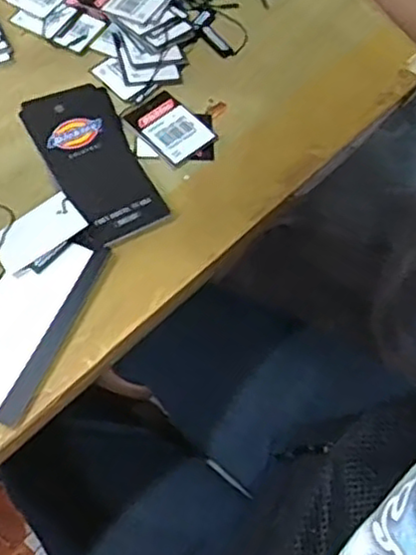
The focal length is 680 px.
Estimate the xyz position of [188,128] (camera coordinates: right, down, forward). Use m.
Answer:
(-0.012, -0.095, 0.435)

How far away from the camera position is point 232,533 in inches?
20.73

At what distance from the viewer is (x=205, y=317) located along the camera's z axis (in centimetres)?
59.1

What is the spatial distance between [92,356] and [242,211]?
0.422 ft

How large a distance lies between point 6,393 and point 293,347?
30.5 centimetres

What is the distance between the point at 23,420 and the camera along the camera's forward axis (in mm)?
346

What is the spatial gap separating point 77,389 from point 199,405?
0.243 m

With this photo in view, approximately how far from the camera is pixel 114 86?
447mm

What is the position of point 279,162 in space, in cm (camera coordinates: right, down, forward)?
(4.5, -7.3, 43.4)

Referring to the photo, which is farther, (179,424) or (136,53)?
(179,424)

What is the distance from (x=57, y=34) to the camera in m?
0.461

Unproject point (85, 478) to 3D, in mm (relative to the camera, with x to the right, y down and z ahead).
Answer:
(-100, 163, 556)

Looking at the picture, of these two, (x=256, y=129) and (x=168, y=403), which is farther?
(x=168, y=403)

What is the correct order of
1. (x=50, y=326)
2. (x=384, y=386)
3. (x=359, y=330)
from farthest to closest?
1. (x=359, y=330)
2. (x=384, y=386)
3. (x=50, y=326)

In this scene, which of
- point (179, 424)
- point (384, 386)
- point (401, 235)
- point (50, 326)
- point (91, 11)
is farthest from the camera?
point (401, 235)

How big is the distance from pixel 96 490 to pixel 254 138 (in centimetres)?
30.8

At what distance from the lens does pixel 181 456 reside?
0.593m

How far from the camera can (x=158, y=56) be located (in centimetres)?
45.3

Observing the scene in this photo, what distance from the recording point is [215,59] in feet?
1.540

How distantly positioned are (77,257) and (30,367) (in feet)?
0.215

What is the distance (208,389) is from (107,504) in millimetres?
123

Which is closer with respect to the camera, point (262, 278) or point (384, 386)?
point (384, 386)

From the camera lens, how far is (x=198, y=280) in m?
0.391
